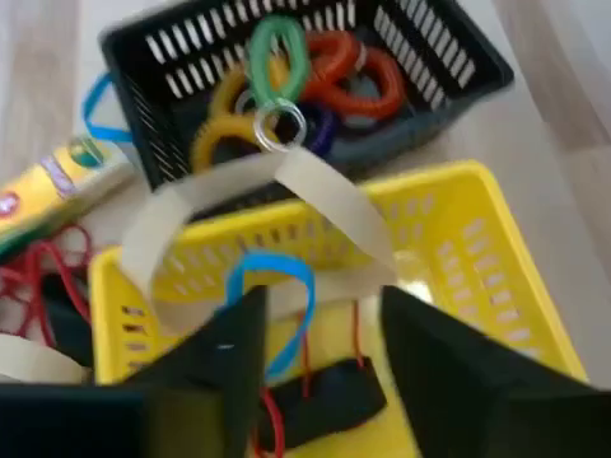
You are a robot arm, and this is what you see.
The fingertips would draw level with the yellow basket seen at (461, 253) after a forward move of 6.2 cm.
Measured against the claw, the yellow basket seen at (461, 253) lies right.
